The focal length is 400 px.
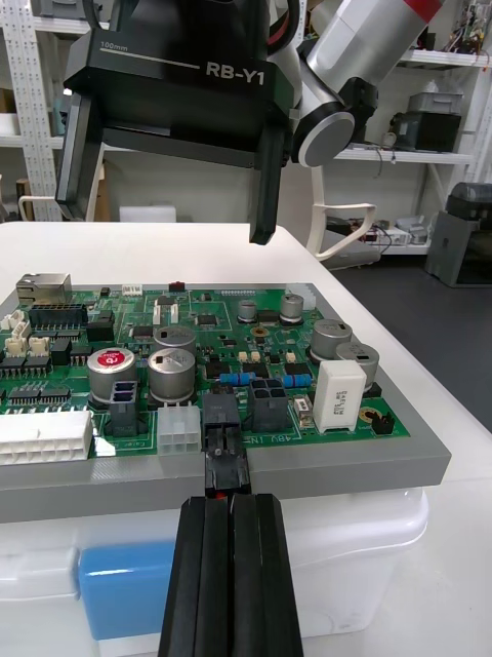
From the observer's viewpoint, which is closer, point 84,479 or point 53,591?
point 84,479

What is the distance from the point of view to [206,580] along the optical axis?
0.079m

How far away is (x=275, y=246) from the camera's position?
2.996 feet

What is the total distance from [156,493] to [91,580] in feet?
0.175

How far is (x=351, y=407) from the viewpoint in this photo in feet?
0.459

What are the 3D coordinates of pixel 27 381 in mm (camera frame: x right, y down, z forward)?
(-88, 22, 163)

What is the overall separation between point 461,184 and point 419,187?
35.7 cm

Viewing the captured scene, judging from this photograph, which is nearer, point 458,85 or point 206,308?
point 206,308

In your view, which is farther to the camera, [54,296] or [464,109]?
[464,109]

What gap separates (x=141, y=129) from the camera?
211 millimetres

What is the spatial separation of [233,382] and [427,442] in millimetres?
75

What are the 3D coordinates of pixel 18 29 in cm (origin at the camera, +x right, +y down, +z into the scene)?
(-119.1, -158.6, 212.2)

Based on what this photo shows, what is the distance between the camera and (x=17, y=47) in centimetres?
215.9

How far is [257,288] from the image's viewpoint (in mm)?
263

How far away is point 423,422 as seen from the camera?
151 mm

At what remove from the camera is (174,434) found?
0.417 ft

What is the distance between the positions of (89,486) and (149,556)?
0.048m

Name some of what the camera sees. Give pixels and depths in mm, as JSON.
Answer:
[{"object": "black header", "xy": [219, 411], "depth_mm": 133}]
